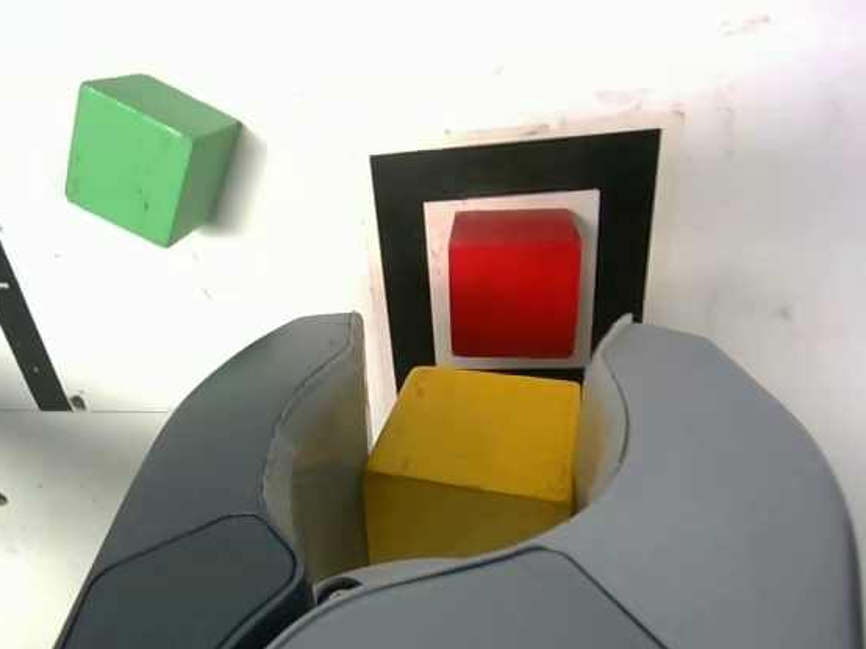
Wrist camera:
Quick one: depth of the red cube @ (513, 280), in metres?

0.190 metres, roughly.

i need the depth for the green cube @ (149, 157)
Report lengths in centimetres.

Close to 19.5 centimetres.

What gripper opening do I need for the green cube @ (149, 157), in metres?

About 0.055 metres, judging by the image.

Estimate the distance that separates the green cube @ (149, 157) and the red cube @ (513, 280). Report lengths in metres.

0.123 metres or so.

